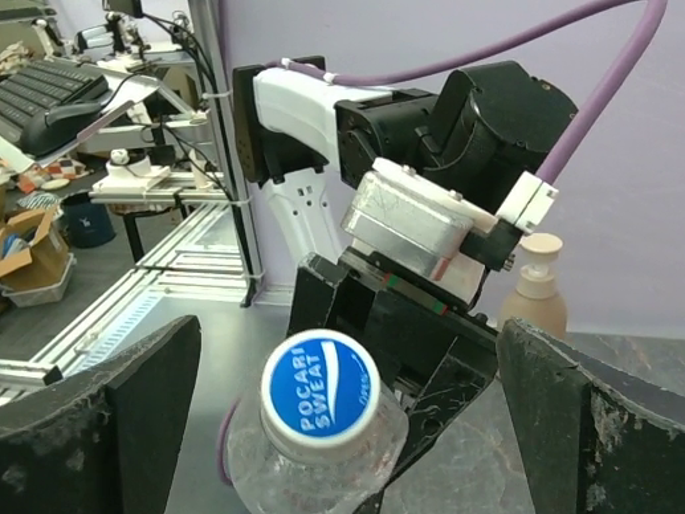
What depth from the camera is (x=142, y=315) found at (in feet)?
2.982

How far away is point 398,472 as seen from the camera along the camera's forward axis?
0.792 ft

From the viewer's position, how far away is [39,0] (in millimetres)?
3872

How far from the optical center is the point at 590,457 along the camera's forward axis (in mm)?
91

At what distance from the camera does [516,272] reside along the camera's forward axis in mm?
819

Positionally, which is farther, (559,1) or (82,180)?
(82,180)

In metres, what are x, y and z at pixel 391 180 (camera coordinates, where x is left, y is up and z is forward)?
(-0.018, 0.027, 0.186)

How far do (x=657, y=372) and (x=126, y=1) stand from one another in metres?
0.808

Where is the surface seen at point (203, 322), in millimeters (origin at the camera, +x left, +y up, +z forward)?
(233, -110, 875)

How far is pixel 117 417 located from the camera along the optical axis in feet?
0.317

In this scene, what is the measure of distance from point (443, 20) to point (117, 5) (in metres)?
0.401

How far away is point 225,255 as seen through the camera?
1.079 m

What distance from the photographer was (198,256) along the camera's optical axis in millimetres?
1085

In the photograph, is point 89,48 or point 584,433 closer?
point 584,433

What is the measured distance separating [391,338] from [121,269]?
2778mm

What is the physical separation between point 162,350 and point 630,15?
71.1 cm

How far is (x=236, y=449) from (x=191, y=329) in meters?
0.047

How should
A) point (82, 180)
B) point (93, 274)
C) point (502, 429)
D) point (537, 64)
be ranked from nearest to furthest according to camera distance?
point (502, 429)
point (537, 64)
point (93, 274)
point (82, 180)

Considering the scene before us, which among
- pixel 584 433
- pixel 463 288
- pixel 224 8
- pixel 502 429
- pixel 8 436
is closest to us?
pixel 8 436

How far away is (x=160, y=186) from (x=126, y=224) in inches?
24.91

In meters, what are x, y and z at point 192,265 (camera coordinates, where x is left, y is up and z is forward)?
(0.301, -0.018, 1.052)

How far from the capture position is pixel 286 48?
2.450 ft

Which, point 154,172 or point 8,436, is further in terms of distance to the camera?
point 154,172
